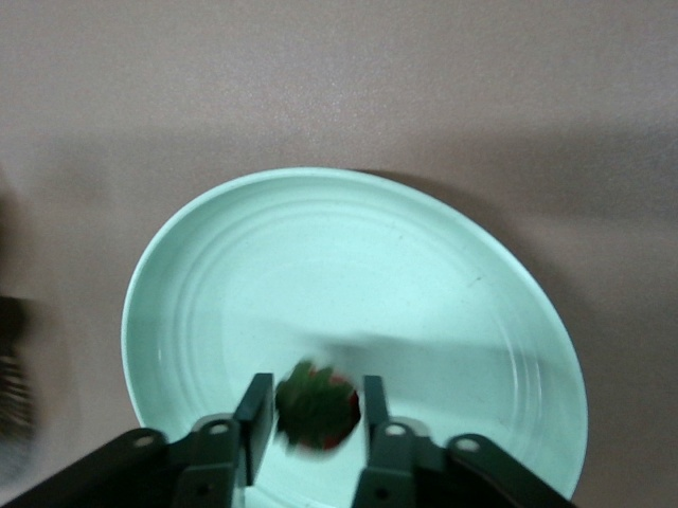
the point at (273,119) vs the point at (123,287) farther:
point at (123,287)
est. distance the point at (130,360) to the point at (611,388) (cm):
21.1
depth order the point at (76,422) vs the point at (130,360) - farther:
point at (76,422)
closer one (the point at (176,344), the point at (474,60)):
point at (474,60)
depth reading for the point at (611,388) (cm):
16.1
spatial distance the point at (123,287) to the point at (474,60) (cm):
19.9
est. distance the point at (273,119) to the point at (76,422) (cm):
23.6
